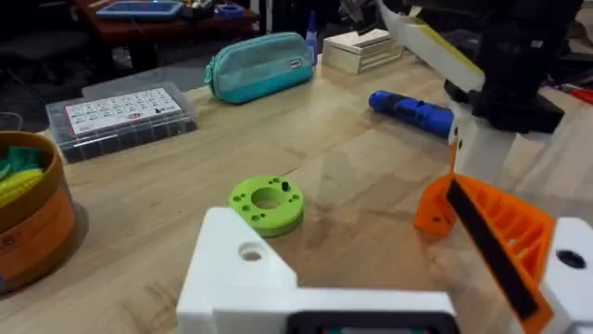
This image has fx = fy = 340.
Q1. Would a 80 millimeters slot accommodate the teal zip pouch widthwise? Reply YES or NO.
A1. NO

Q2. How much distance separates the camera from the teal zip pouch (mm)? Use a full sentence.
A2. From the viewpoint of this photo, the teal zip pouch is 642 millimeters away.

